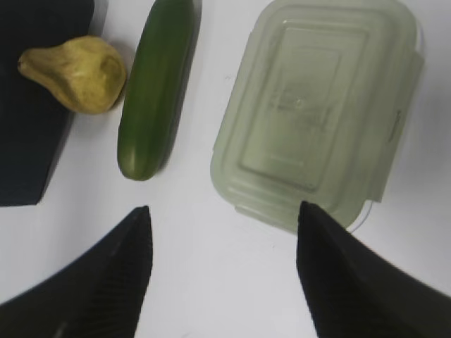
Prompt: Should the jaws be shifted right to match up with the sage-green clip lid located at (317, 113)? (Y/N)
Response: Y

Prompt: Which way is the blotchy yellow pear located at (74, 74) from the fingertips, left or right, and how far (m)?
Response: Just about 0.13 m left.

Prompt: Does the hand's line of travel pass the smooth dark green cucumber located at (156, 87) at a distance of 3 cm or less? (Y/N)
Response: N

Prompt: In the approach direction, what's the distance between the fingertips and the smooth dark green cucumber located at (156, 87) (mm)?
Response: 187 mm in the pointing direction.

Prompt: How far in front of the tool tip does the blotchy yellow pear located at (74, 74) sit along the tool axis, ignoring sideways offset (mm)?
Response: That'd be 207 mm.

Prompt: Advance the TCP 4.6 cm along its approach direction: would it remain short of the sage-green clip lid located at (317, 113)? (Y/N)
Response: Y

